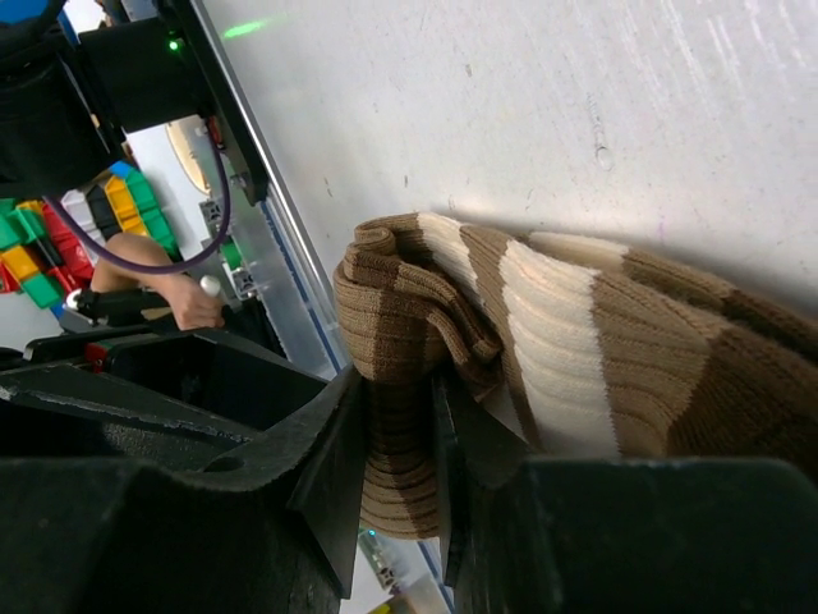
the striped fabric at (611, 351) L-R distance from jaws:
Right 3.5 cm
